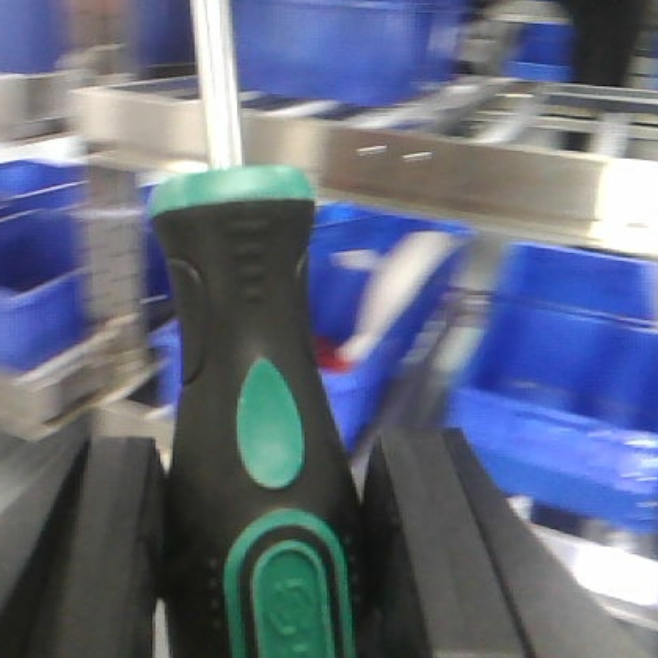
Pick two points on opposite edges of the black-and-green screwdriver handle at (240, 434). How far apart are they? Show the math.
True size: about 2.2 cm
Opposite edges: (176, 437), (336, 432)
Size in pixels = sqrt((336 - 176)^2 + (437 - 432)^2) = 160 px
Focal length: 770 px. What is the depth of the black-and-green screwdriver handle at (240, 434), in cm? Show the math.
Distance from the camera = focal length * true size / size in pixels = 770 * 2.2 / 160 = 10.6 cm
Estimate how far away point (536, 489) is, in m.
1.13
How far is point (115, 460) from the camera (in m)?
0.10
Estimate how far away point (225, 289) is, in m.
0.11
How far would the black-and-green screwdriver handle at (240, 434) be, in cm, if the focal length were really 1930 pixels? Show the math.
Distance from the camera = focal length * true size / size in pixels = 1930 * 2.2 / 160 = 26.5 cm
